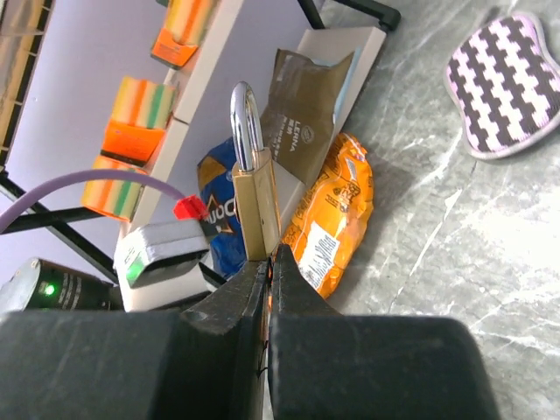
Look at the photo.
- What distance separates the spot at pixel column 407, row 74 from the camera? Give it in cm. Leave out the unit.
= 44.7
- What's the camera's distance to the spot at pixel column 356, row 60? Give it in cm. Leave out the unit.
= 46.1
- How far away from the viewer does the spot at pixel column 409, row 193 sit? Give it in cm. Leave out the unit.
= 39.0
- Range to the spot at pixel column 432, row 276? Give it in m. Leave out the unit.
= 0.338
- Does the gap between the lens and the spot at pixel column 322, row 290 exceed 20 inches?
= no
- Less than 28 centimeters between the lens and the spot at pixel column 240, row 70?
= no
